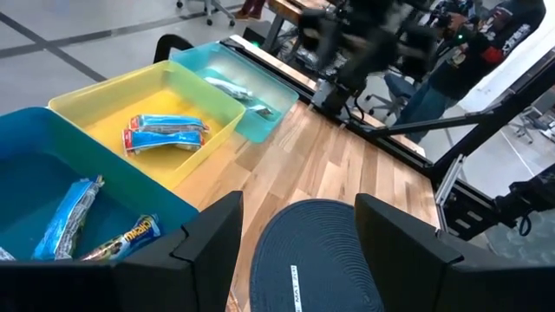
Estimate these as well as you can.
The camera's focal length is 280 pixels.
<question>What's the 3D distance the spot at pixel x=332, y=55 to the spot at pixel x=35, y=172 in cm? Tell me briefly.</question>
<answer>~41.4cm</answer>
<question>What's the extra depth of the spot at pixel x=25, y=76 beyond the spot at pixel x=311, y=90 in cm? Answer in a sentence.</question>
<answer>That's about 58.4cm.</answer>
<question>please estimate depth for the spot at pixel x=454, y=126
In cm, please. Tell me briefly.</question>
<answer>Roughly 73.2cm from the viewpoint.</answer>
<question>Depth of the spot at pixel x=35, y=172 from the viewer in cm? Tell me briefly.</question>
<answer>Approximately 35.1cm.</answer>
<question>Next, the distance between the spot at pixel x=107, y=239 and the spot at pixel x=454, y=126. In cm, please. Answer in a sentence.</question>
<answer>They're about 79.8cm apart.</answer>
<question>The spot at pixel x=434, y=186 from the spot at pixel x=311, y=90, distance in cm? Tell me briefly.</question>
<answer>Approximately 45.8cm.</answer>
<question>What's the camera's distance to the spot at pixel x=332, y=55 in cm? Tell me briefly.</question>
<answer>Roughly 38.0cm from the viewpoint.</answer>
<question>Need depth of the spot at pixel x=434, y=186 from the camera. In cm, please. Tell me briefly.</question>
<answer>Somewhere near 80.6cm.</answer>
